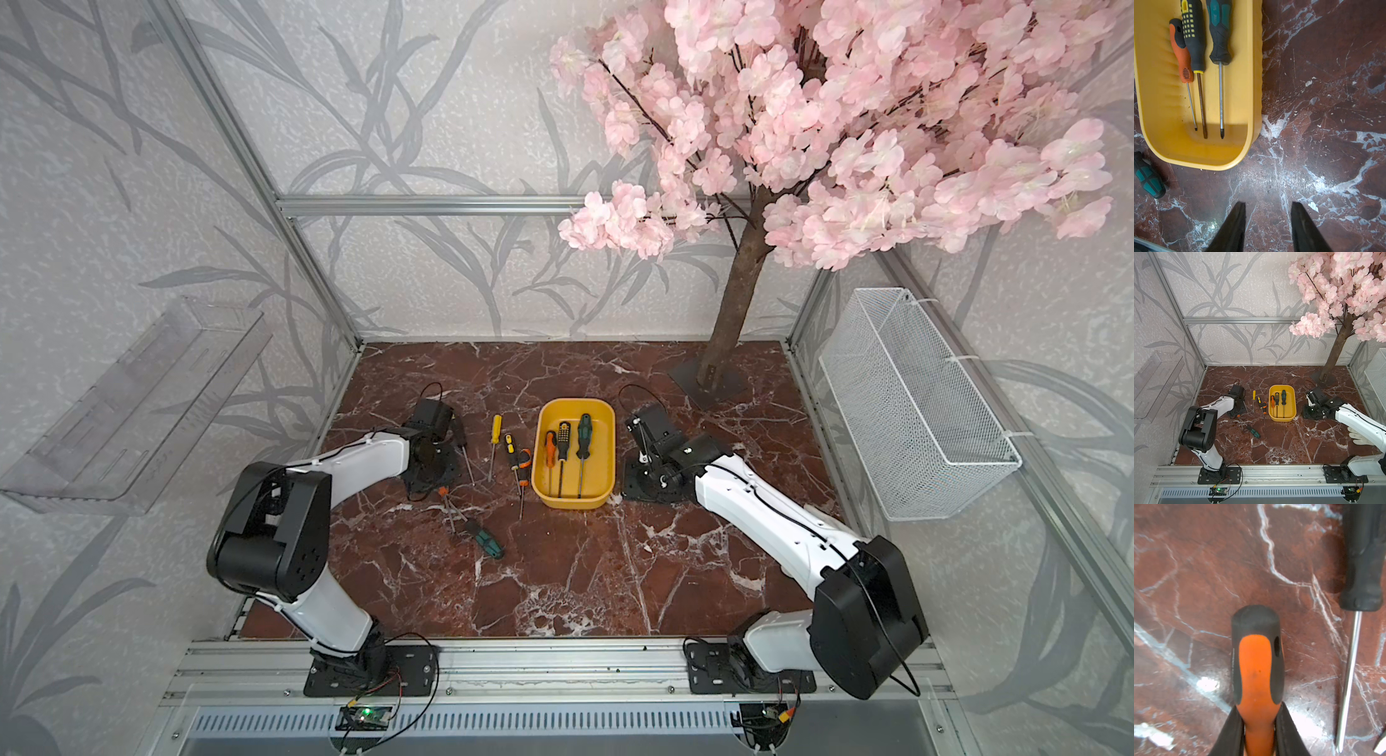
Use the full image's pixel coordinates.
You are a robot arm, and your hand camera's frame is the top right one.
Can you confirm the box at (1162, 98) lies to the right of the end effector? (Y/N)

N

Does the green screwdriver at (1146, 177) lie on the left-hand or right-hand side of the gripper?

left

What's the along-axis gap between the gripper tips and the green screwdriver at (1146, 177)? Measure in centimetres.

13.3

